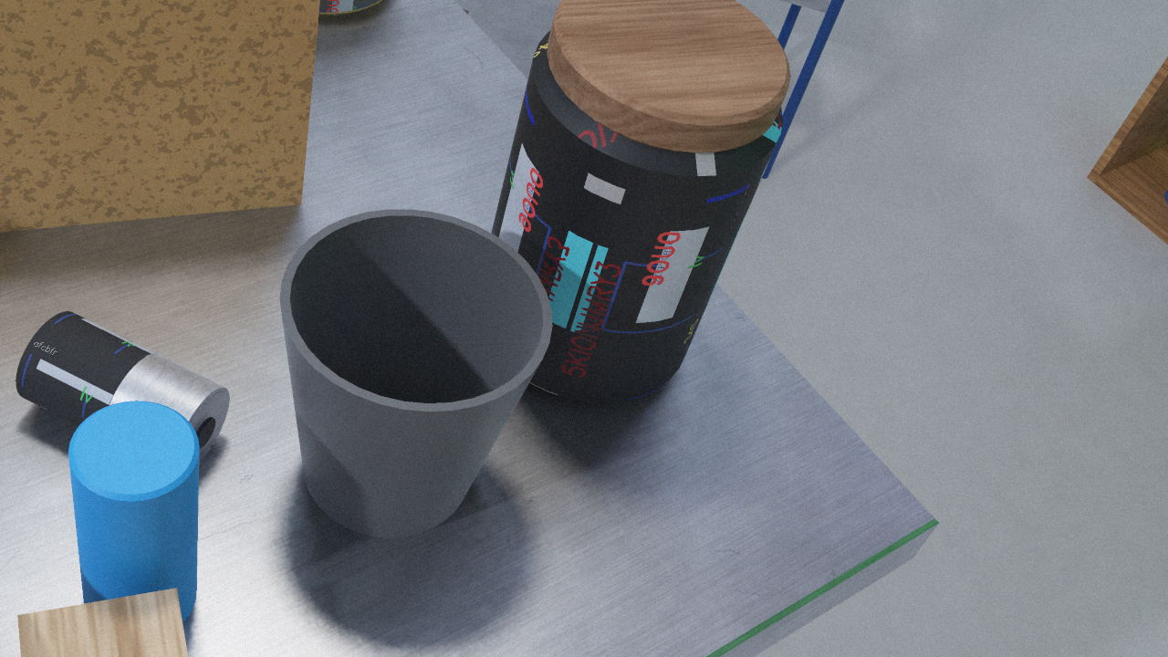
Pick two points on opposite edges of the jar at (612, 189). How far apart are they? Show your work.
Real span ≈ 8.4 cm
Opposite edges: (507, 164), (742, 221)
Apparent span = √((742 − 507)² + (221 − 164)²) = 242 px
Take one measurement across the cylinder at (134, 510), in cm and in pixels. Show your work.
Real span ≈ 3.2 cm
Opposite edges: (74, 510), (197, 512)
Apparent span = √((197 − 74)² + (512 − 510)²) = 123 px
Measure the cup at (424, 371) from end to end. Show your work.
Real span ≈ 10.7 cm
Opposite edges: (401, 209), (445, 520)
Apparent span = √((445 − 401)² + (520 − 209)²) = 314 px
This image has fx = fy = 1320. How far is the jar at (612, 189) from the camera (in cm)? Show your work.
Depth = focal length × real span / apparent span = 1320 × 8.4 / 242 = 45.8 cm
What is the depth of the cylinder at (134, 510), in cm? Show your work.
Depth = focal length × real span / apparent span = 1320 × 3.2 / 123 = 34.3 cm
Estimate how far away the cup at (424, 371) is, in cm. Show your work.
Depth = focal length × real span / apparent span = 1320 × 10.7 / 314 = 45.0 cm
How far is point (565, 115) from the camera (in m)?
0.42
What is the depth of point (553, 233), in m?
0.45
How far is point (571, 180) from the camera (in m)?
0.43
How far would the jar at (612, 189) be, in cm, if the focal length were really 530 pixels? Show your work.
Depth = focal length × real span / apparent span = 530 × 8.4 / 242 = 18.4 cm
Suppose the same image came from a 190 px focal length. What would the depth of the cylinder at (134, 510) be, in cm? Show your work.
Depth = focal length × real span / apparent span = 190 × 3.2 / 123 = 4.9 cm
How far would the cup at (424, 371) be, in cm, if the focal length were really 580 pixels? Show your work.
Depth = focal length × real span / apparent span = 580 × 10.7 / 314 = 19.8 cm
